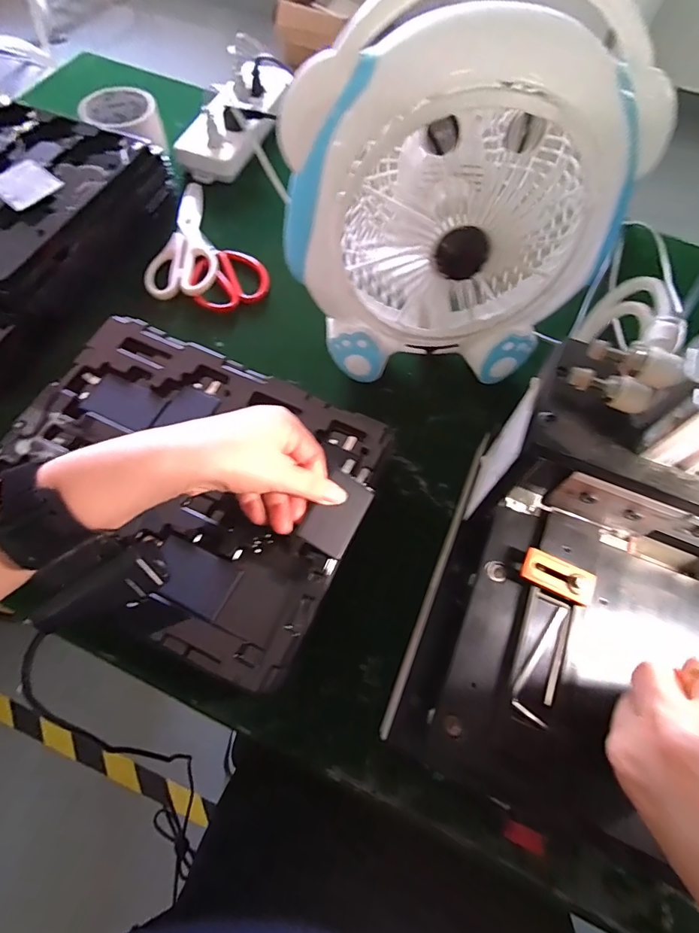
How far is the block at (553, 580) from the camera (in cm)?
26.7
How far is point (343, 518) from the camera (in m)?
0.33
